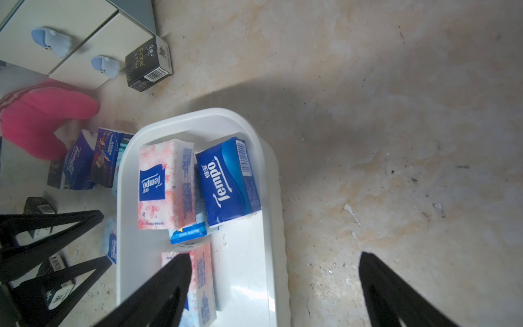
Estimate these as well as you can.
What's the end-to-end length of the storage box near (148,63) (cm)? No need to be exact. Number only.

7

